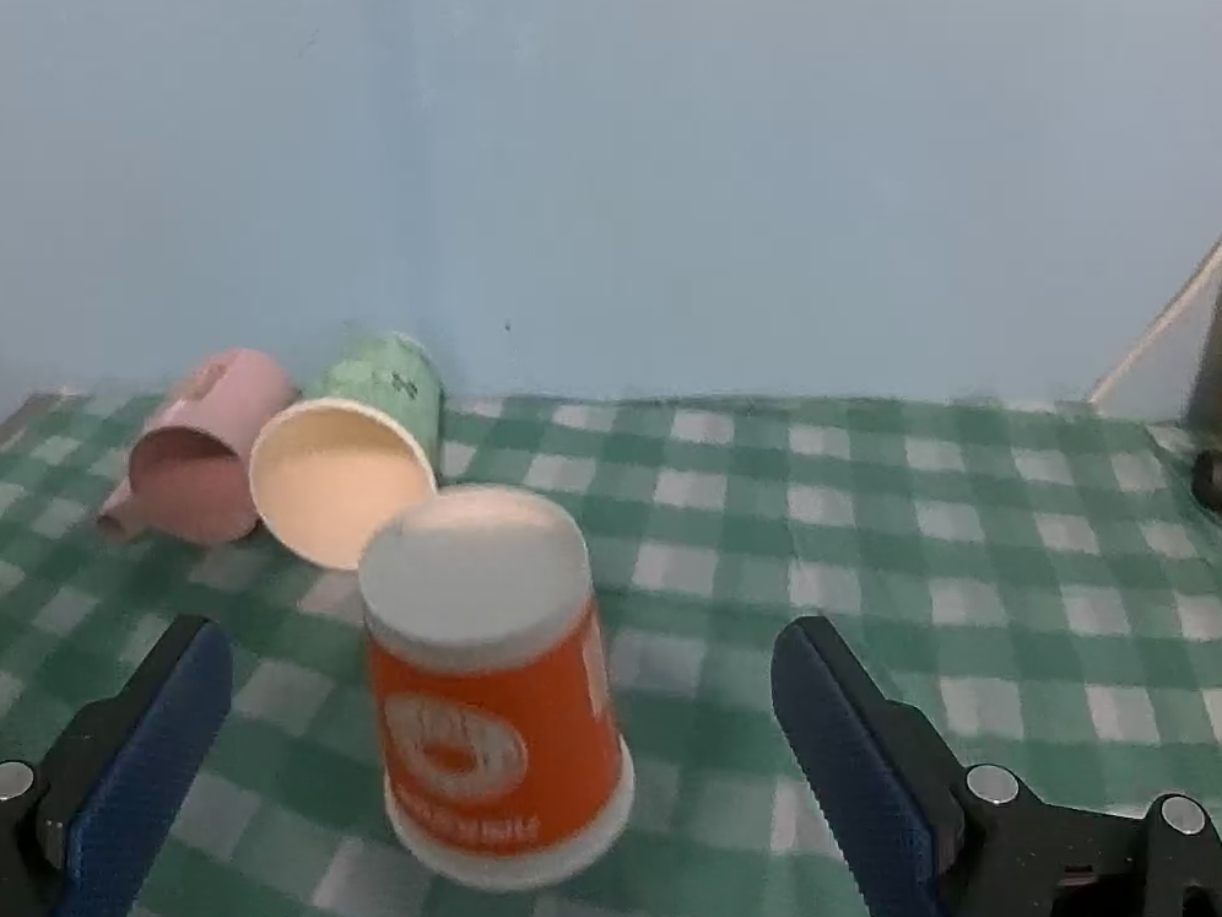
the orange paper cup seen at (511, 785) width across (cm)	6
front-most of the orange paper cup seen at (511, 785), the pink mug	orange paper cup
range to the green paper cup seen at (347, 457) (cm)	35
